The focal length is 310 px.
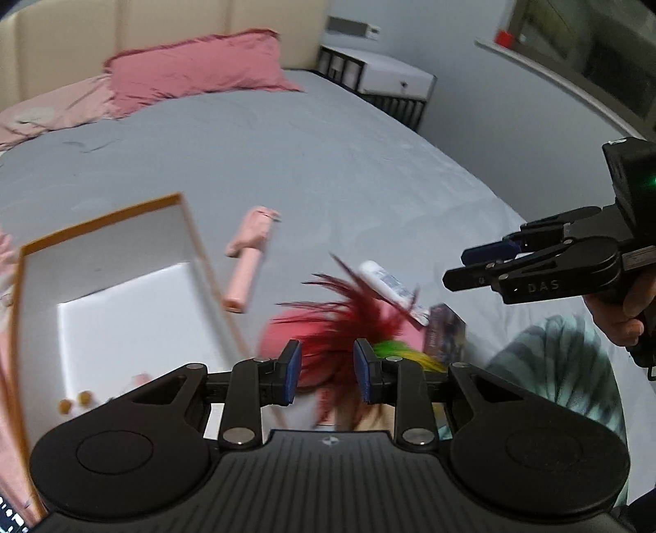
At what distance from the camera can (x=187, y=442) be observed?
54mm

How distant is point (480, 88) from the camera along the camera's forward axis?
1.17 meters

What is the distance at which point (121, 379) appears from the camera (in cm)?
25.3

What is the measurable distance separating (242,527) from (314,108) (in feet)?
3.19

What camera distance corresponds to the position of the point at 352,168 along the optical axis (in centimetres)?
61.5

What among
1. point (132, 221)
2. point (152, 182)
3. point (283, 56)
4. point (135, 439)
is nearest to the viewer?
point (135, 439)

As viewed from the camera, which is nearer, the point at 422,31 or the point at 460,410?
the point at 460,410

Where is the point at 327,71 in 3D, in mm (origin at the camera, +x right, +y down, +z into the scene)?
(-15, -959, 1234)

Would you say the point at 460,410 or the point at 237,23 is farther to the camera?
the point at 237,23

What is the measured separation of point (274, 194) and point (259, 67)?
73.3 cm

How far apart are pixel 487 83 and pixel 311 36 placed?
86.1 cm

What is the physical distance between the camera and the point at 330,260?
16.77 inches

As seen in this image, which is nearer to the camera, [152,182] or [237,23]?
[152,182]

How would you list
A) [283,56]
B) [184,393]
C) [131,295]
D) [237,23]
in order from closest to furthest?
[184,393] < [131,295] < [237,23] < [283,56]

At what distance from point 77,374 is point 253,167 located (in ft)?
1.51

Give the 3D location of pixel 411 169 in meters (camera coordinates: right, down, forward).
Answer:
(0.190, -0.243, 0.674)

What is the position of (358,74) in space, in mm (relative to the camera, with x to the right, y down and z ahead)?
(120, -838, 1097)

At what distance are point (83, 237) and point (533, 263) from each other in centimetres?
38.2

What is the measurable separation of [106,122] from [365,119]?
0.78 m

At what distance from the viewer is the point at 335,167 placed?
602 millimetres

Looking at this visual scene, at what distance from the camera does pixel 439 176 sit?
27.08 inches

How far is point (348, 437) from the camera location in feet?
0.20

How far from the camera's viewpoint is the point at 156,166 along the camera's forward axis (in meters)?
0.51
